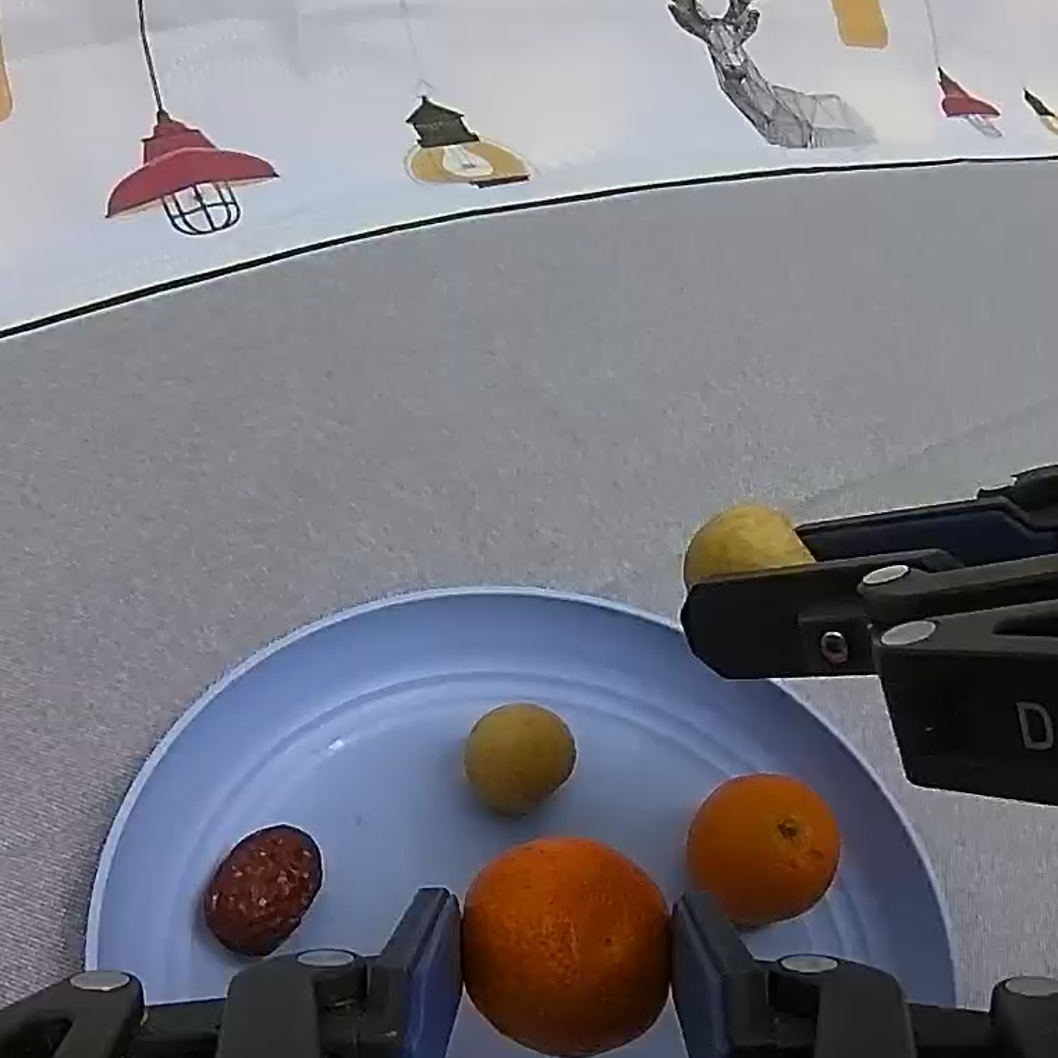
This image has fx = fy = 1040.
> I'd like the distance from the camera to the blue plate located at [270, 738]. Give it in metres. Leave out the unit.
0.249
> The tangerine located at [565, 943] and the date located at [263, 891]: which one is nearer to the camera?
tangerine
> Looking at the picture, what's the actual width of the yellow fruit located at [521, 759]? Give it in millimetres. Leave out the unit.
29
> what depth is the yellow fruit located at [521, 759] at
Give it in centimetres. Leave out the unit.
25.2
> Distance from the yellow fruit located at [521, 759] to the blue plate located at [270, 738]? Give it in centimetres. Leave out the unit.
6.2
